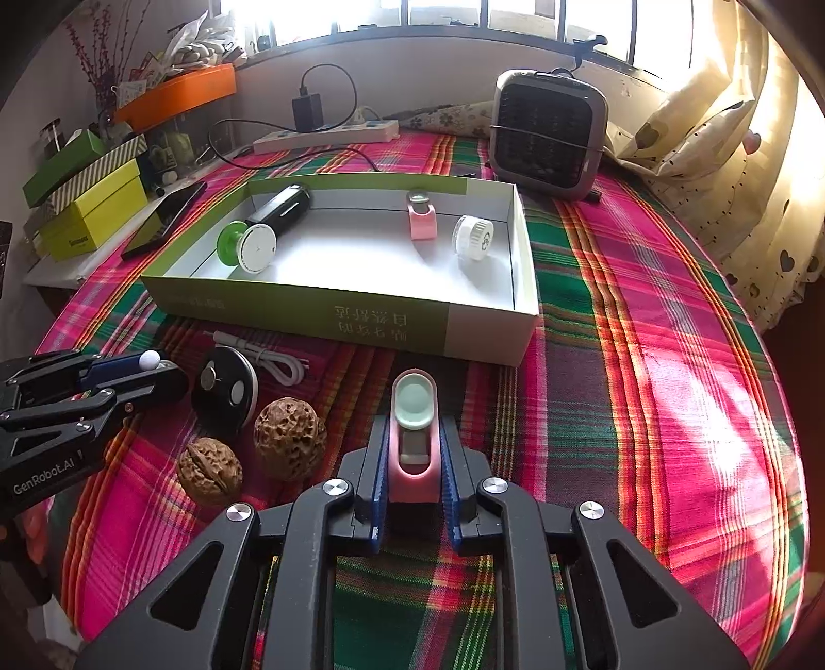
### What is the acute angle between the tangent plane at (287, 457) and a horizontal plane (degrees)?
49

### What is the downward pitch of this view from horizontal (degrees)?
49

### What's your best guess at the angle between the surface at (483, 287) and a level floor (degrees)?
2

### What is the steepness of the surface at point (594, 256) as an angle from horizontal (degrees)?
0

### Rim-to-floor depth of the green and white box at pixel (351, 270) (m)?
0.035

